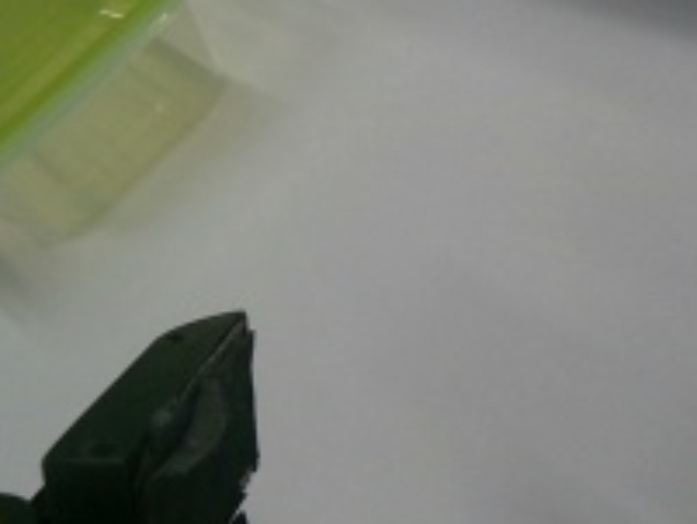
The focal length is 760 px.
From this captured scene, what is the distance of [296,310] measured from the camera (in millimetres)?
220

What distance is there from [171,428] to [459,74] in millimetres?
193

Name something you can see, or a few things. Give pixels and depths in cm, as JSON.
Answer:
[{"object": "container", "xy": [8, 50], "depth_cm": 26.0}]

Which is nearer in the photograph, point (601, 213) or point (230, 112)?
point (601, 213)

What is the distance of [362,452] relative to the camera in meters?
0.189

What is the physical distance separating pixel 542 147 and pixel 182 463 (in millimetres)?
168

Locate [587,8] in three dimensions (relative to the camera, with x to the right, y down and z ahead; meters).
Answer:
(0.077, -0.081, 0.239)

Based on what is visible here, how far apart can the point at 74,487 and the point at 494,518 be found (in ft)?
0.397

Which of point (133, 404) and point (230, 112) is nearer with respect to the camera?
point (133, 404)

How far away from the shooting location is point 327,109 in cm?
26.0

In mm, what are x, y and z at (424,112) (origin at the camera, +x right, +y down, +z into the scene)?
(25, -47, 242)

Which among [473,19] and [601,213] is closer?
[601,213]

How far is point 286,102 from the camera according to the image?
0.885 feet

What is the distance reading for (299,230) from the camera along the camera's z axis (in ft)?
0.776

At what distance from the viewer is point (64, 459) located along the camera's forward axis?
0.224 ft

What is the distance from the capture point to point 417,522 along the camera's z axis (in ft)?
0.569

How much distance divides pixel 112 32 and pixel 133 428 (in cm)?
20.1

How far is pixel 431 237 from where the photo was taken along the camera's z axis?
0.707 feet
